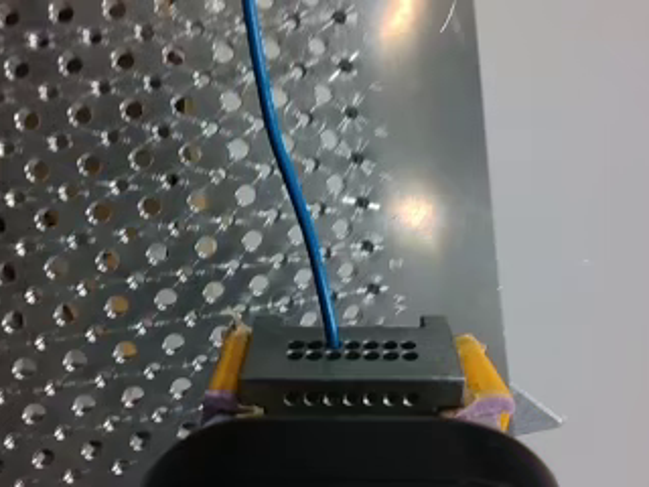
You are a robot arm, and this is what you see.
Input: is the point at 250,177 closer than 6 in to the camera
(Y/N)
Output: N.
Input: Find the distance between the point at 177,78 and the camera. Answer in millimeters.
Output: 255 mm.
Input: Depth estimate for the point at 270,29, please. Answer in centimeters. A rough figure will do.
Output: 26 cm.
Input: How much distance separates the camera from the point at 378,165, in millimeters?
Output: 272 mm.
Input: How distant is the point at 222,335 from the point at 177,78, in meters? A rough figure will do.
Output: 0.11 m.
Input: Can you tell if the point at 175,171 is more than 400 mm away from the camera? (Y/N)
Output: N.
